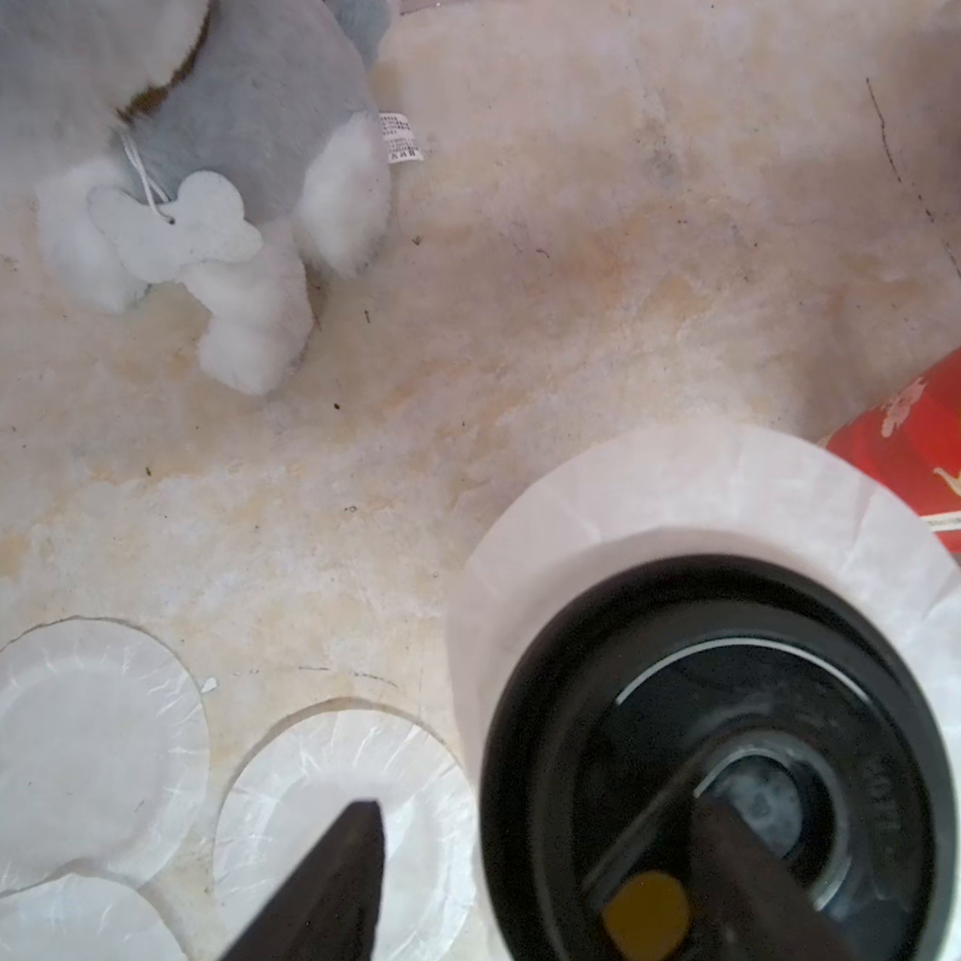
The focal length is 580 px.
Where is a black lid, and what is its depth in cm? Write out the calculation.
Location: (709, 680)
Edge pixels: (480, 811), (945, 761)
Span in the image = sqrt((945 - 480)^2 + (811 - 761)^2) = 468 px
Physical span ≈ 8.1 cm
Depth = focal length * physical span / span in the image = 580 * 8.1 / 468 = 10.0 cm
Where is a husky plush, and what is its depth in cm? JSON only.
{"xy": [118, 97], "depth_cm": 16.2}
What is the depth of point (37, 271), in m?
0.296
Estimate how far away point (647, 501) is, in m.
0.120
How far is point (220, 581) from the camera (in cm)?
27.9
